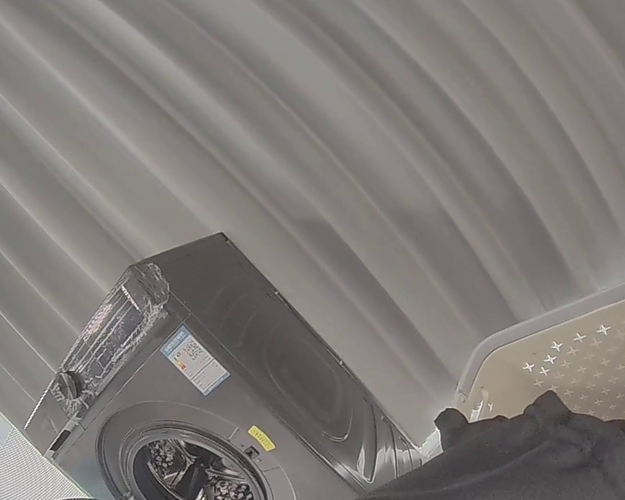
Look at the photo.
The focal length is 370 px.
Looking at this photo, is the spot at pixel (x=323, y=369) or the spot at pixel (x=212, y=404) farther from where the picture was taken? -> It would be the spot at pixel (x=323, y=369).
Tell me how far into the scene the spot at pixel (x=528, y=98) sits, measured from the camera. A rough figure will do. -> Roughly 85 cm from the viewpoint.
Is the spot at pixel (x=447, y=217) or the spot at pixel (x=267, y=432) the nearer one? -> Looks like the spot at pixel (x=267, y=432).
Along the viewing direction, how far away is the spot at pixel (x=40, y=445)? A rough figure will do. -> Somewhere near 64 cm.
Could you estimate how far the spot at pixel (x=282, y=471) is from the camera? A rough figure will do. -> It's about 57 cm away.
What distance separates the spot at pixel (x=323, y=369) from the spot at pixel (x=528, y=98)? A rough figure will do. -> Straight line: 81 cm.
